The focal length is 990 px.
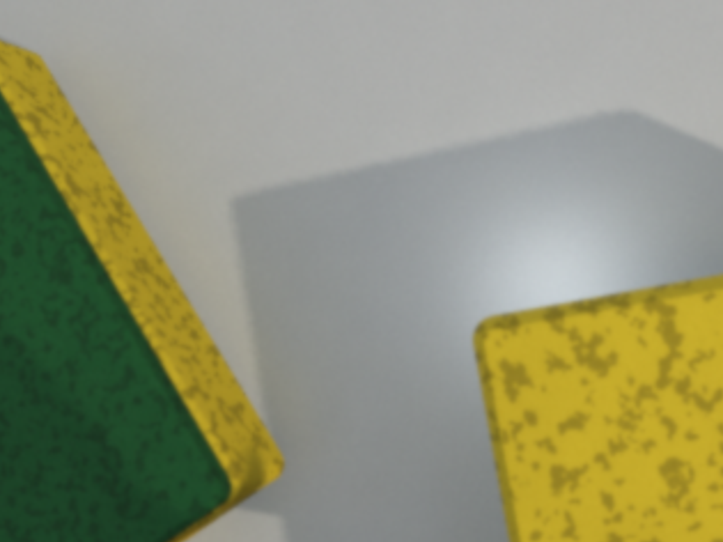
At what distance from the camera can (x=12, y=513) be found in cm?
16.5

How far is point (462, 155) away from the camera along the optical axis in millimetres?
172

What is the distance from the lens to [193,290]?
187 millimetres

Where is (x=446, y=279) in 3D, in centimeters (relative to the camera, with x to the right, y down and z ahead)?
(1.5, 0.1, 17.3)

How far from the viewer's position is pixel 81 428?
0.161 metres

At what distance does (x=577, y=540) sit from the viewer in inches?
5.39

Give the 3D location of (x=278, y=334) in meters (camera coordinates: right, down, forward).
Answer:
(-0.015, 0.011, 0.182)

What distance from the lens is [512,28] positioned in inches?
6.67

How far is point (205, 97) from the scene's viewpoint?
0.187 m

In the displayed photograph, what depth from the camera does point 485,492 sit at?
0.170m

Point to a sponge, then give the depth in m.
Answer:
(10, 357), 0.165 m

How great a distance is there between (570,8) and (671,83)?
0.022 m
